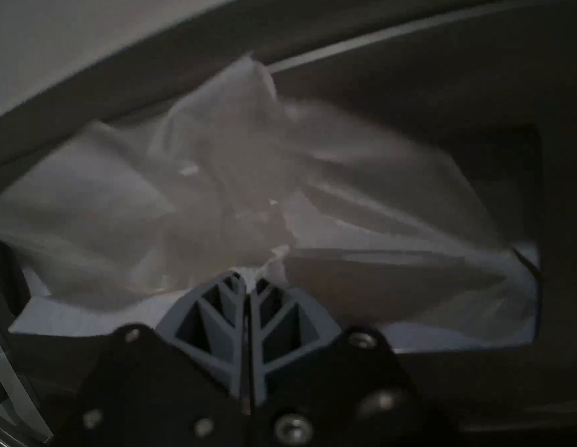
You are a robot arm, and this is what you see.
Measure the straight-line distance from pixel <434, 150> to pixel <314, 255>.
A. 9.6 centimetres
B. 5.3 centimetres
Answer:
B
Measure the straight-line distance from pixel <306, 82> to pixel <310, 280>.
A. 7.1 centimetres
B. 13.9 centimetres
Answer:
A
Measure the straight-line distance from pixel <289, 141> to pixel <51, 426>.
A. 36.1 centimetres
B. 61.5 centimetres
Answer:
A
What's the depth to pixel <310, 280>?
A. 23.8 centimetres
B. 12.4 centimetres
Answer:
B
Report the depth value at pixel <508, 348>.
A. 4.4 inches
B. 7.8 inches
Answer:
A
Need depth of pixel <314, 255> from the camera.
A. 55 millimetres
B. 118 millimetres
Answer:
B
